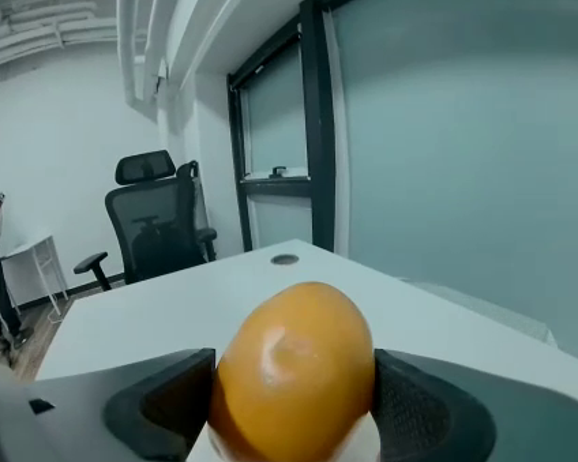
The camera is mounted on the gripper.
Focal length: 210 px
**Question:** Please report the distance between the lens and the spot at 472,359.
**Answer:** Looks like 18.0 cm.

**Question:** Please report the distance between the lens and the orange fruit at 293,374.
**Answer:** Looks like 6.0 cm.

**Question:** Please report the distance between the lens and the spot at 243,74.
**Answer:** Looks like 126.9 cm.

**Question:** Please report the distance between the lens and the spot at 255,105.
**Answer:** Looks like 138.4 cm.

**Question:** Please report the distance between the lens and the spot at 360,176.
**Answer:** Looks like 85.8 cm.

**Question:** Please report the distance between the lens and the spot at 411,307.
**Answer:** Looks like 29.6 cm.

